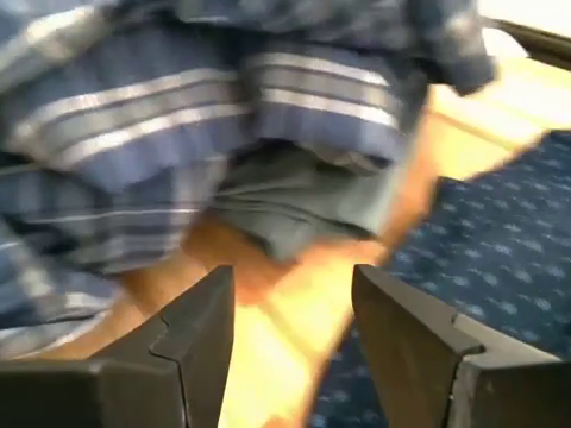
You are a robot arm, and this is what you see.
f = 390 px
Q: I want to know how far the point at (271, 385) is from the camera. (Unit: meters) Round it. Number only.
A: 0.18
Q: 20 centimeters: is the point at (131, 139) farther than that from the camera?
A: No.
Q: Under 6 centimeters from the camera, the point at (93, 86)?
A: No.
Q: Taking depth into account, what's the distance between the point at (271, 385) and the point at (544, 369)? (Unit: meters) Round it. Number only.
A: 0.15
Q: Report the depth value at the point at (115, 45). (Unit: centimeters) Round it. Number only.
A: 13
